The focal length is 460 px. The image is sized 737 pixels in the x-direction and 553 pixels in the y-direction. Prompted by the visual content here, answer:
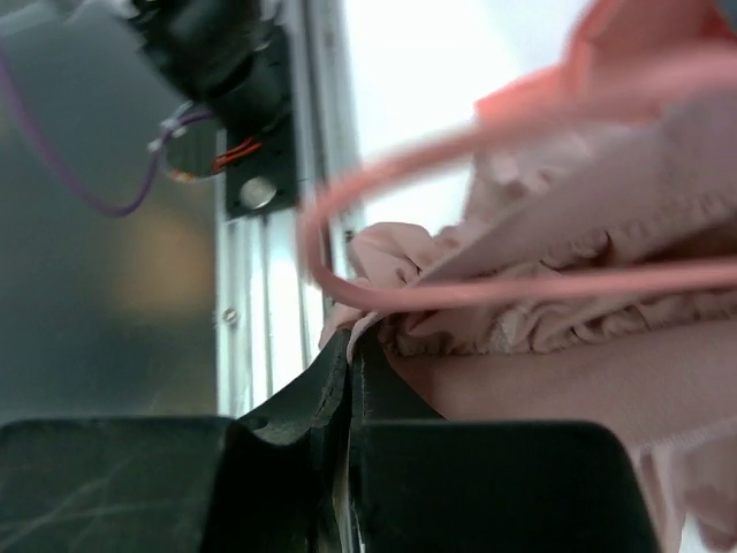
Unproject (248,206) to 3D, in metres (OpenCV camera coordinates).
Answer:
(-0.104, -0.062, 0.385)

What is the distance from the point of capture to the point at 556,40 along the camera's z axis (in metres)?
0.35

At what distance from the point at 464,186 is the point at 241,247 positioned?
18.6cm

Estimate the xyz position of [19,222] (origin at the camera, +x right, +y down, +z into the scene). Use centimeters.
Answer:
(-36.6, -5.9, 46.8)

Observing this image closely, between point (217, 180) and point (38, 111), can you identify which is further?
point (38, 111)

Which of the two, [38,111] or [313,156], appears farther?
[38,111]

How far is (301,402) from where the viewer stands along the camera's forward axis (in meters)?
0.09

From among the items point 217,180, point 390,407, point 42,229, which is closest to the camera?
point 390,407

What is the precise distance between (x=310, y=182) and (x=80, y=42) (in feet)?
1.29

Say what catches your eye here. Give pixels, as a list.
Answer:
- skirt (553,380)

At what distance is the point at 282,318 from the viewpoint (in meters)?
0.34

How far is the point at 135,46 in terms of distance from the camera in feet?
1.66

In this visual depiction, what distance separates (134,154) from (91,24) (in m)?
0.23

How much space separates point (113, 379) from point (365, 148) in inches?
11.17

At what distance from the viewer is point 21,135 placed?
1.686ft

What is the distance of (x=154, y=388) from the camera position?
14.24 inches

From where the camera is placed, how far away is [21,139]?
0.51 meters

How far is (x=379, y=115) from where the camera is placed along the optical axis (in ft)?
1.25
